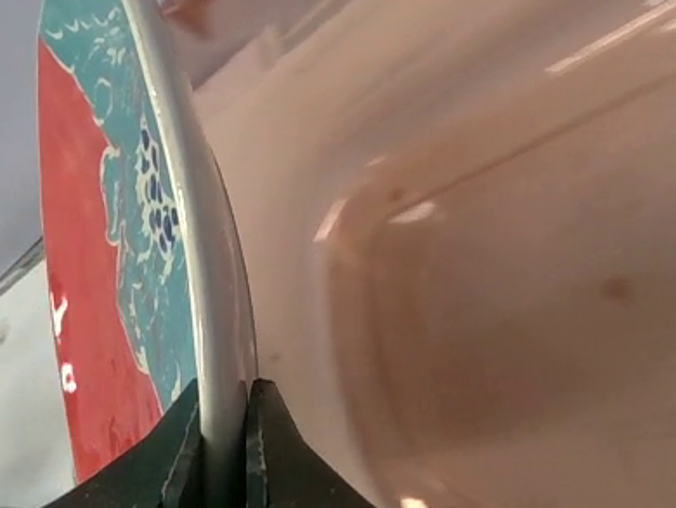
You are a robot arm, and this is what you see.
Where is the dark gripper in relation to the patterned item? Gripping its lower edge
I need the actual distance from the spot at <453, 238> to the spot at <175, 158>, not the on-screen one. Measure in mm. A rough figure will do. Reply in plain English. I get 278 mm.
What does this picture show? It shows a close-up of a decorated dish gripped on edge beside a shiny, pinkish-beige surface.
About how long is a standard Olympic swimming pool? An Olympic swimming pool is 50 metres long.
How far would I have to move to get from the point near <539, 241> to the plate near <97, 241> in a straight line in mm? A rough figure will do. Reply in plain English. approx 217 mm
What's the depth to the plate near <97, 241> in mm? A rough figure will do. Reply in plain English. Approximately 233 mm.
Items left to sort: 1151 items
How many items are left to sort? 1151 items
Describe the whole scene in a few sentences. A glossy, patterned dish is held on edge between dark gripper fingers at the bottom left. Beside it is a smooth, shiny, pinkish-beige surface with a rounded, recessed shape. The pale background at the far left is blurry.
